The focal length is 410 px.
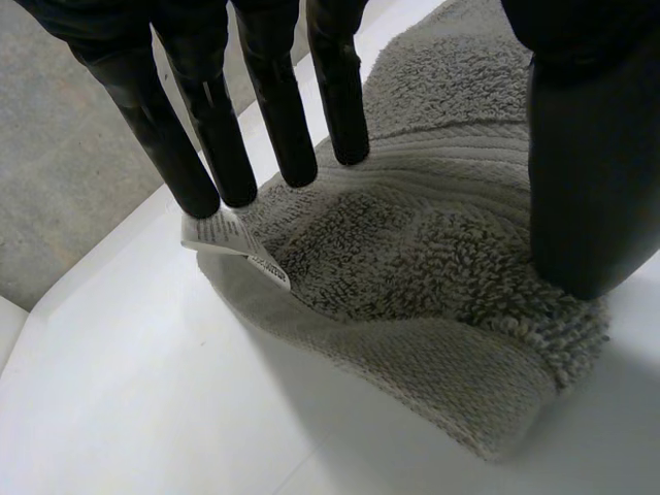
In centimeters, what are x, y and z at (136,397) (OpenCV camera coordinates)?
(-10.2, 7.7, 21.2)

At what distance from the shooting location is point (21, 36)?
469 millimetres

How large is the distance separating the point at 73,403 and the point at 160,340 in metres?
0.08

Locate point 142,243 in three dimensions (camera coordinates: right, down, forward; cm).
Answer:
(-18.6, -0.7, 39.9)

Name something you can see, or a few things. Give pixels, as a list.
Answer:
- towel (413,268)
- white label (232,240)

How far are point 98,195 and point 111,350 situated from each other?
358mm

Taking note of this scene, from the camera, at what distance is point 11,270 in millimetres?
533

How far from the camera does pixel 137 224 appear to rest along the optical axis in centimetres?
48.8

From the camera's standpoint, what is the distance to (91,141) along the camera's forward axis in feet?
1.74

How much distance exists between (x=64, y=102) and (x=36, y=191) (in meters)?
0.12

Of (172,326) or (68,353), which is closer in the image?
(172,326)

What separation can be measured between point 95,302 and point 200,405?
0.25 meters

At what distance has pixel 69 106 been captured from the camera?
1.668ft

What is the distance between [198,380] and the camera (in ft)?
0.62

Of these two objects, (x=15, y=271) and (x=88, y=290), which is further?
(x=15, y=271)

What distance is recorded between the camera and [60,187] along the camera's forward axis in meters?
0.53

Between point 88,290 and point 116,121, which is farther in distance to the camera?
point 116,121

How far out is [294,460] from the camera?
130 millimetres
